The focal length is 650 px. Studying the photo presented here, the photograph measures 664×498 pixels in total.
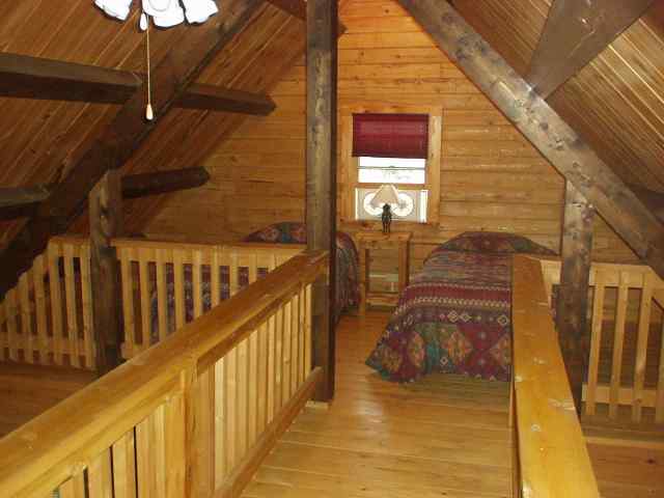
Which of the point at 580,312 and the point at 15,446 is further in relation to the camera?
the point at 580,312

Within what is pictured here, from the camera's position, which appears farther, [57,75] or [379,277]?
[379,277]

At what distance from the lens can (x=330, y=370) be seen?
3.48 metres

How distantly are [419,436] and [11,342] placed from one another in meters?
2.81

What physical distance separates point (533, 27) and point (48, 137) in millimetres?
2704

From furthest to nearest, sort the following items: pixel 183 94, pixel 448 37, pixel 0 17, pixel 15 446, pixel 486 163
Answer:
pixel 486 163 > pixel 183 94 > pixel 448 37 > pixel 0 17 > pixel 15 446

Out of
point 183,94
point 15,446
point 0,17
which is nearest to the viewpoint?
point 15,446

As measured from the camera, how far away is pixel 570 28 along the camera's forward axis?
2.38 m

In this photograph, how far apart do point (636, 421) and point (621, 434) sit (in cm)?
15

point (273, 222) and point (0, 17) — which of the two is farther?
point (273, 222)

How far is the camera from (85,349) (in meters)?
4.20

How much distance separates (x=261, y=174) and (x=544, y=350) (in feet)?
15.0

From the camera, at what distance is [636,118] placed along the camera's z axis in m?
3.13

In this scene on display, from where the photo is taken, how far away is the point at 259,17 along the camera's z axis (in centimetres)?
445

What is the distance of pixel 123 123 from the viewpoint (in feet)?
12.6

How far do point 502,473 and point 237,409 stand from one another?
4.02ft

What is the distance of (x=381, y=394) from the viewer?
3.72 m

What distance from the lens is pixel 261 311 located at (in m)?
2.52

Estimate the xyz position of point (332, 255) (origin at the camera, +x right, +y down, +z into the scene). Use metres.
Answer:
(0.00, 0.04, 3.40)

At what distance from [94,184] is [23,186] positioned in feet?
1.35

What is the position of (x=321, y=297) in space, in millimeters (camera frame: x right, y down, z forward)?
(-57, 251, 3379)

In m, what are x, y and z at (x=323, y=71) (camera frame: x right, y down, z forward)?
(-0.04, -0.87, 3.17)

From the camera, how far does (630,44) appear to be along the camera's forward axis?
7.71ft
